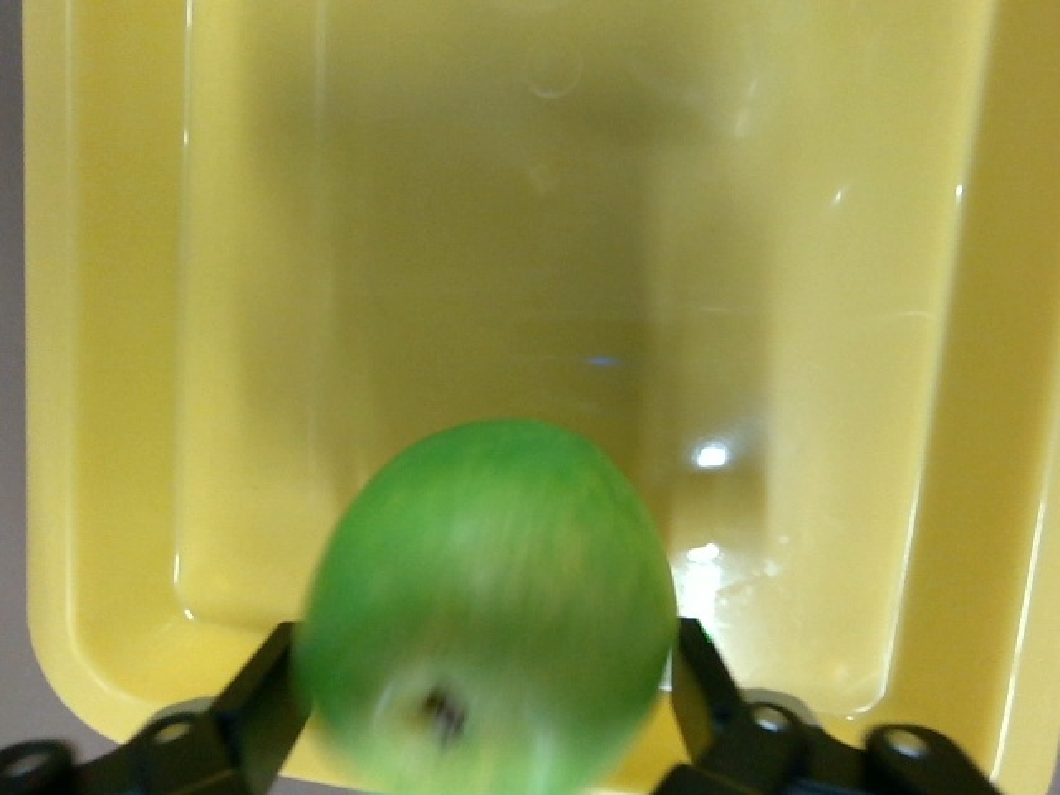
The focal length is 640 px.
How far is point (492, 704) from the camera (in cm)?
10.3
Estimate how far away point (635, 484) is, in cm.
17.8
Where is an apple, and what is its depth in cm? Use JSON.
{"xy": [484, 641], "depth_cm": 10.2}
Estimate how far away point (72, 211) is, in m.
0.162
